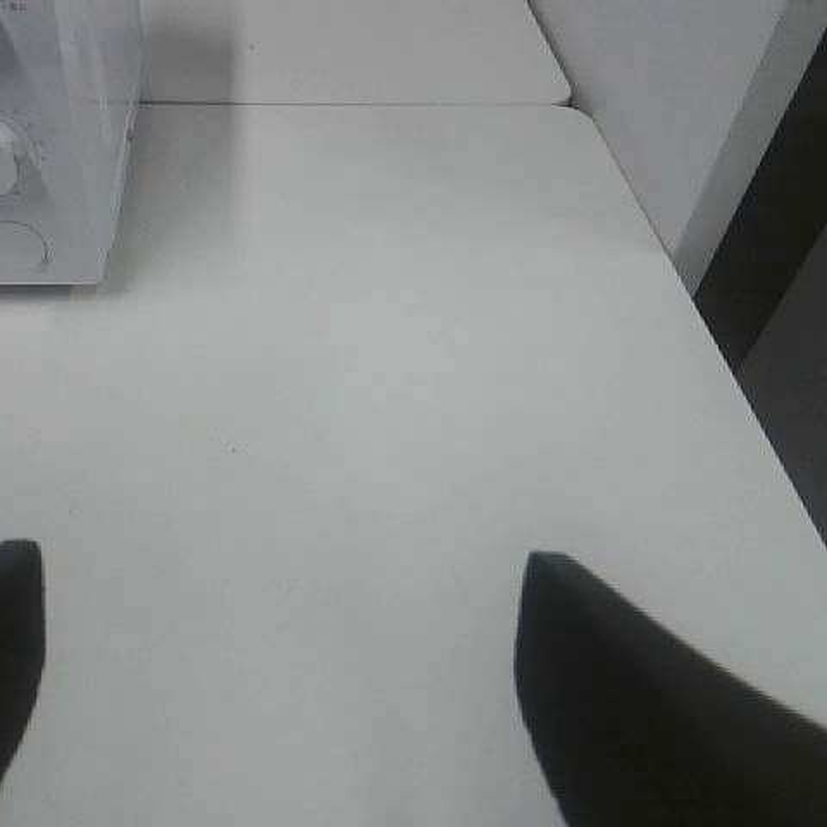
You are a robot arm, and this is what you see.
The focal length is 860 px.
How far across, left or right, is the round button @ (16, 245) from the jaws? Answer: 14.6 centimetres left
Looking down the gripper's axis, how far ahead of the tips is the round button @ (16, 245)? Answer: 38.4 centimetres
